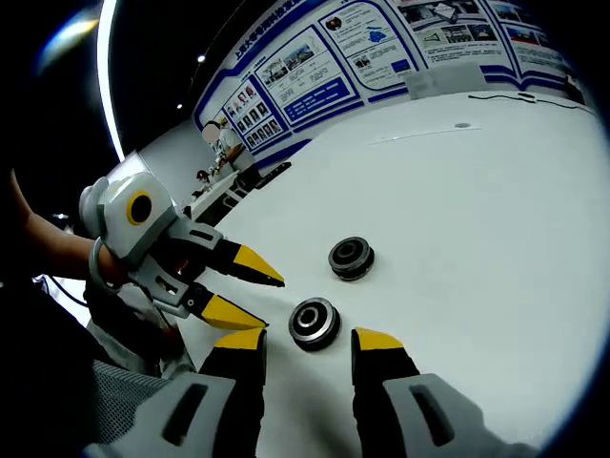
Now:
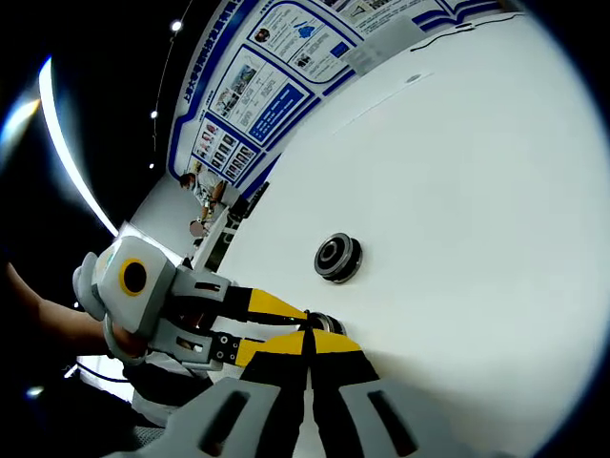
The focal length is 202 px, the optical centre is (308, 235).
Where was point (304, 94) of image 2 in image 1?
[350, 93]
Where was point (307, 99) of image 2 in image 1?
[351, 99]
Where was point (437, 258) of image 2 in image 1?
[437, 287]
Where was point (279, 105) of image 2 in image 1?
[323, 94]
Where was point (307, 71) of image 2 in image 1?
[362, 73]
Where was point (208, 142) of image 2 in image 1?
[241, 103]
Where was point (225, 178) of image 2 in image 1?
[244, 143]
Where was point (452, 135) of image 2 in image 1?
[480, 194]
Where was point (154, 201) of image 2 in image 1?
[169, 141]
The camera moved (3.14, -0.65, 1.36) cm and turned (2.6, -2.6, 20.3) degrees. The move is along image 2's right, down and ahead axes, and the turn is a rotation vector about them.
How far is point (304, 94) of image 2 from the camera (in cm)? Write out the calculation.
Match in image 1: (350, 93)
Lens distortion: too large to triangulate
Depth by eye ≈ 186.4 cm
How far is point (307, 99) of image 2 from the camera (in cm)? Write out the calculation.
Match in image 1: (351, 99)
Lens distortion: too large to triangulate
Depth by eye ≈ 191.3 cm
